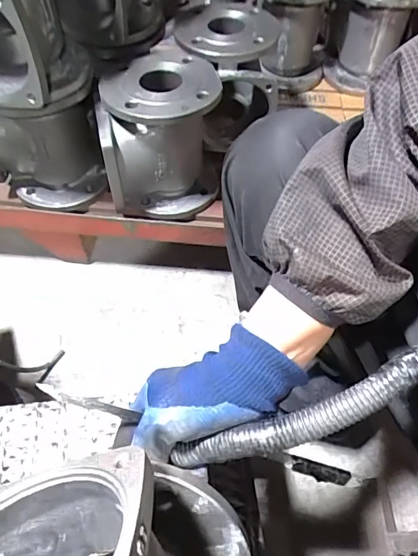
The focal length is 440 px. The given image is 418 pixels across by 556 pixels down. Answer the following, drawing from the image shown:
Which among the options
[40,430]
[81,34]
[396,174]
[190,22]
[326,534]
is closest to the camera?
[396,174]

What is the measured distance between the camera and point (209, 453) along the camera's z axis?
30.0cm

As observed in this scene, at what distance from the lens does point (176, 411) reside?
0.29 meters

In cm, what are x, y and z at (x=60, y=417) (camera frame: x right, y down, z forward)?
(-15.9, 15.0, 47.2)

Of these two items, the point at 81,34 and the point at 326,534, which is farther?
the point at 81,34

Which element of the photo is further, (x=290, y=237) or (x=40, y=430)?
(x=40, y=430)

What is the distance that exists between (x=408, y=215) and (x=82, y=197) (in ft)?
2.03

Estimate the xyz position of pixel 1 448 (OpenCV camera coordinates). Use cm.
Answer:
(-21.4, 17.6, 45.5)

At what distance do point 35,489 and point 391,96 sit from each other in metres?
0.34

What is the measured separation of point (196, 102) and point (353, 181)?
0.40m

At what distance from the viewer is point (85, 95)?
2.064 feet

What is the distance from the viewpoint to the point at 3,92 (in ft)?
1.88

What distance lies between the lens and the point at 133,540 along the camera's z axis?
0.693 feet

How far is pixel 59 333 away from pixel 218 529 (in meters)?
0.54

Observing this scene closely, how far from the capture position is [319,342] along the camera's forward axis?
12.11 inches

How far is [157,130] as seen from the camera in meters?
0.65

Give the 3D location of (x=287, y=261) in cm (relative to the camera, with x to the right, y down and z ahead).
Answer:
(5.3, -1.2, 29.8)

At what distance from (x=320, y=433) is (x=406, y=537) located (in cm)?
37.4

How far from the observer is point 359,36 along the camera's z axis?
0.89 m

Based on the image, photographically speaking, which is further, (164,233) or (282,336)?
(164,233)

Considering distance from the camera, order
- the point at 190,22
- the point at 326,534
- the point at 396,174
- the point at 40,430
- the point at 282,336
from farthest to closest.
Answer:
the point at 190,22 > the point at 326,534 > the point at 40,430 > the point at 282,336 > the point at 396,174

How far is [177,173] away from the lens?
2.377ft

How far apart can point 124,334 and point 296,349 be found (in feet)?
1.69
